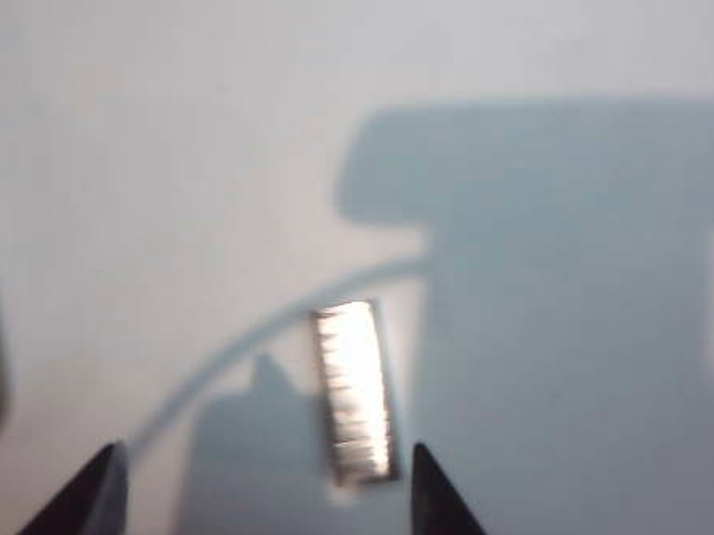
Input: I'm wondering whether the staples is less wide than 3.4 cm.
Output: Yes
Input: What's the real length of the staples, longest dimension? Measure in centimeters.
Output: 3
Input: camera to the staples distance pls
Measure in centimeters.
Output: 14
